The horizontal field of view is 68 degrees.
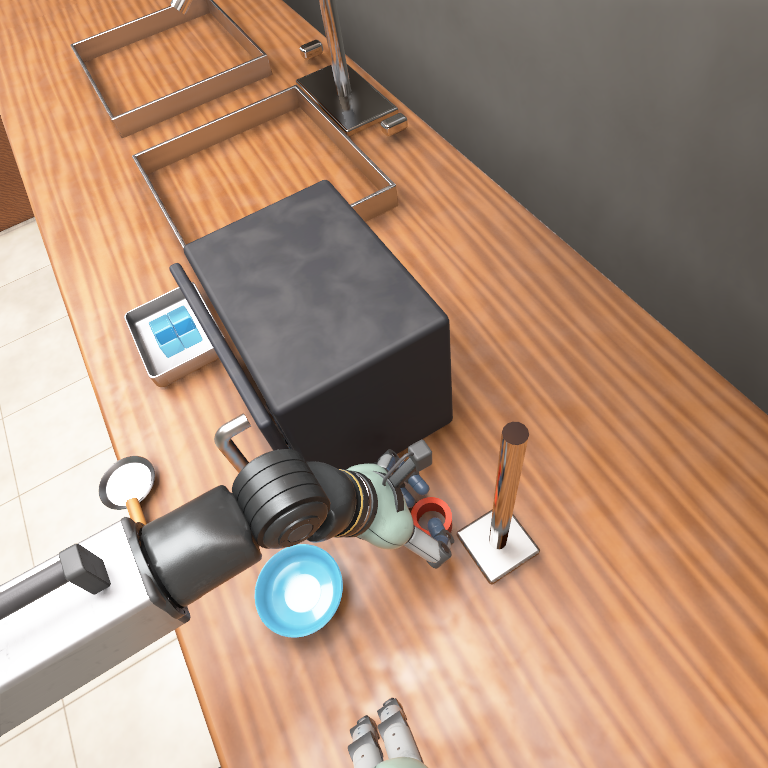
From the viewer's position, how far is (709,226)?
4.236 feet

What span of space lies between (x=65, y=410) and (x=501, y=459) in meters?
1.932

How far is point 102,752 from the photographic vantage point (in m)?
1.393

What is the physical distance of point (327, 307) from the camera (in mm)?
593

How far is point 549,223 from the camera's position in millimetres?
1833

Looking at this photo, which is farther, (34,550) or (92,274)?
(34,550)

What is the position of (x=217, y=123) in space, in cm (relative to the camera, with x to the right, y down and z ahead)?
(-33.1, -51.8, 112.7)

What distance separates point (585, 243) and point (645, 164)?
36.9 cm

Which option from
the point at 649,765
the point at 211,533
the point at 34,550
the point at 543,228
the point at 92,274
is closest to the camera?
the point at 211,533

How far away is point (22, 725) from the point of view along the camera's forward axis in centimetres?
144.8

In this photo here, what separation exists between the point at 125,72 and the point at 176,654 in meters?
1.467

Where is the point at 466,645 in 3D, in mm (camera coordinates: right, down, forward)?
(88, 280, 606)

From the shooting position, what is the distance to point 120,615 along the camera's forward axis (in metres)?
0.369

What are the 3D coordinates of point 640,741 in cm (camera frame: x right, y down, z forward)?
(24.6, 34.3, 54.4)

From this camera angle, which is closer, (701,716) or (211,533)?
(211,533)

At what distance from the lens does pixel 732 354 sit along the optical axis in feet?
4.661

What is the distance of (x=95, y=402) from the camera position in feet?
6.470

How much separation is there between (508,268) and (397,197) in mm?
241

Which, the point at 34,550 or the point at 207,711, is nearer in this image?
the point at 207,711

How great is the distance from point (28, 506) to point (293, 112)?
1459mm

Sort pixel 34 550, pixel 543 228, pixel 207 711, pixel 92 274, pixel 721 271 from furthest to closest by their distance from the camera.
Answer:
pixel 34 550 → pixel 721 271 → pixel 92 274 → pixel 543 228 → pixel 207 711

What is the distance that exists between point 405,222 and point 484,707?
72.2 cm

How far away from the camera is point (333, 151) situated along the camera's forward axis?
1096 millimetres
